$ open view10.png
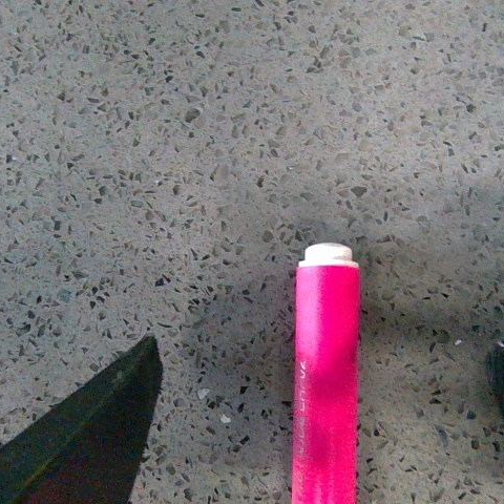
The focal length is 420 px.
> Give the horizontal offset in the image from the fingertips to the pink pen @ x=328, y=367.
Estimate: 0.2 cm to the right.
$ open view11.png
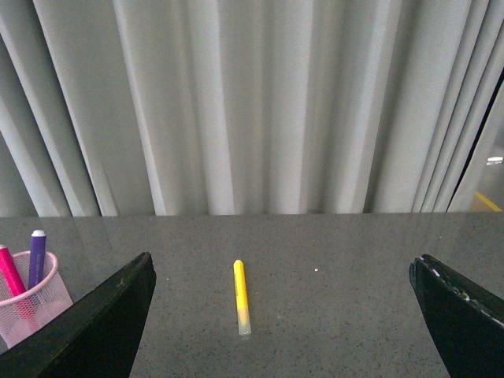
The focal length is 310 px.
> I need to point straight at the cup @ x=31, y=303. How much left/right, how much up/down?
Needs 26.1 cm to the left and 21.7 cm down to point at the cup @ x=31, y=303.
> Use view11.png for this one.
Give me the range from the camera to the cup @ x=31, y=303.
Depth: 35.4 cm.
